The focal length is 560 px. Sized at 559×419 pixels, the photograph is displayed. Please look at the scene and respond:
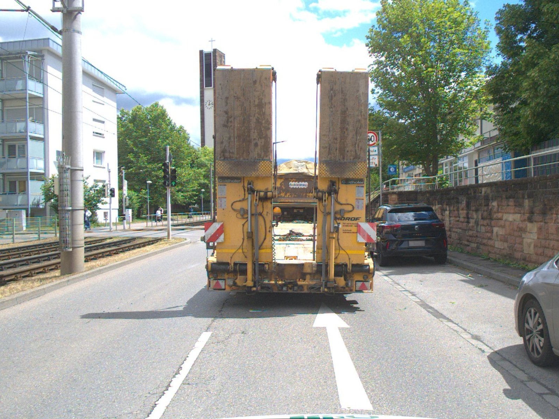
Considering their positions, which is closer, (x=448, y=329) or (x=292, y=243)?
(x=448, y=329)

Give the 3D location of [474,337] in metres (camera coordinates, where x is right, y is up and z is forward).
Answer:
(2.32, -1.45, 6.62)

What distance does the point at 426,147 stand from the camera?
2596 cm

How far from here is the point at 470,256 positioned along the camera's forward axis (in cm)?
1480

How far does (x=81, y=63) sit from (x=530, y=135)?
12.8m

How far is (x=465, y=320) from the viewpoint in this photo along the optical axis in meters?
7.54

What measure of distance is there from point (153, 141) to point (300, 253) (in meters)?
59.0

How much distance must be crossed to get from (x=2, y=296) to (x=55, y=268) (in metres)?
5.56

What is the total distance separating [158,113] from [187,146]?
15.9 feet

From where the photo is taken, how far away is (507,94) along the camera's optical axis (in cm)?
1926

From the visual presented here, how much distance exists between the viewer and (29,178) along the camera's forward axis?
151 ft

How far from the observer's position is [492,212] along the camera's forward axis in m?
13.7

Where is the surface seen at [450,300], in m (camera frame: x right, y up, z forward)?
(2.80, -1.42, 9.12)

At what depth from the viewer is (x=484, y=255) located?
46.9ft

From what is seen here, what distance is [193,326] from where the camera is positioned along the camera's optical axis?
7.44 metres

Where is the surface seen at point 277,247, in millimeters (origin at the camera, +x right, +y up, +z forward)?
(-30, -595, 9239)

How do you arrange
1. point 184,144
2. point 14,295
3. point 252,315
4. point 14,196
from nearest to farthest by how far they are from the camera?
point 252,315, point 14,295, point 14,196, point 184,144

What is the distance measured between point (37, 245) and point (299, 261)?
1928 centimetres

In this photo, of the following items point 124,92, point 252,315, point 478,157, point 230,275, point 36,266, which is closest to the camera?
point 252,315

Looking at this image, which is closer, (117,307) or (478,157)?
(117,307)

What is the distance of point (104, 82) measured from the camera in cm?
5259

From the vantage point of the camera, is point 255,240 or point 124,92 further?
point 124,92

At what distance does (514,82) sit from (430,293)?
39.0 feet
